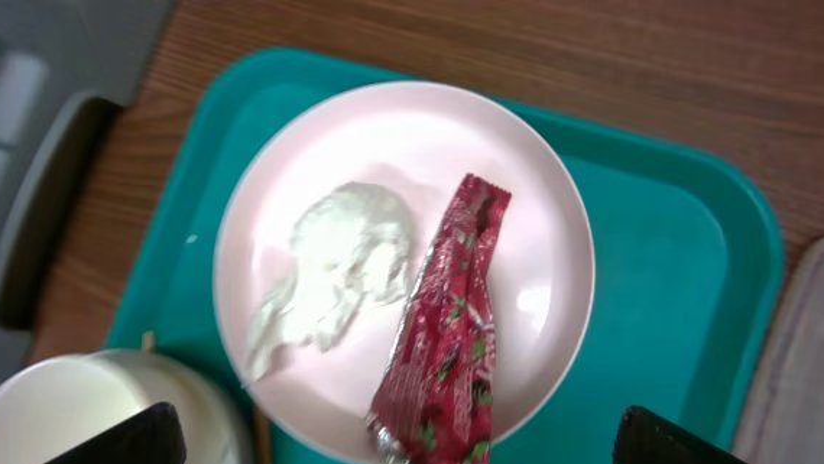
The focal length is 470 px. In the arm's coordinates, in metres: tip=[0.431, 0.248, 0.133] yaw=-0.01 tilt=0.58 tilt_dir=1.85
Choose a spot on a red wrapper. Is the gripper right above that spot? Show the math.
Red wrapper: at (443, 340)
Where the gripper would land: (446, 370)
Gap right in the picture ≈ -0.001 m
Gap up in the picture ≈ 0.013 m
Picture right, in the arm's axes = (cos(yaw), sin(yaw)) = (cos(-0.01), sin(-0.01)) = (1.000, -0.010)
Picture up, in the arm's axes = (-sin(yaw), cos(yaw)) = (0.010, 1.000)
Move = gap right × picture right + gap up × picture up = -0.001 × (1.000, -0.010) + 0.013 × (0.010, 1.000) = (-0.001, 0.013) m
Goal = tip + move = (0.431, 0.248) + (-0.001, 0.013) = (0.430, 0.261) m
Length of the move = √((-0.001)² + 0.013²) = 0.013 m
Lined up (within 0.02 m)? 0.013 < 0.02, so yes
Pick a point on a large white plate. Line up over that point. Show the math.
Large white plate: at (518, 188)
Where the gripper would land: (446, 370)
Gap right in the picture ≈ 0.034 m
Gap up in the picture ≈ 0.084 m
Picture right, in the arm's axes = (cos(yaw), sin(yaw)) = (cos(-0.01), sin(-0.01)) = (1.000, -0.010)
Picture up, in the arm's axes = (-sin(yaw), cos(yaw)) = (0.010, 1.000)
Move = gap right × picture right + gap up × picture up = 0.034 × (1.000, -0.010) + 0.084 × (0.010, 1.000) = (0.035, 0.084) m
Goal = tip + move = (0.431, 0.248) + (0.035, 0.084) = (0.466, 0.332) m
Length of the move = √(0.035² + 0.084²) = 0.091 m
Lined up already (within 0.02 m)? 0.091 ≥ 0.02, so no
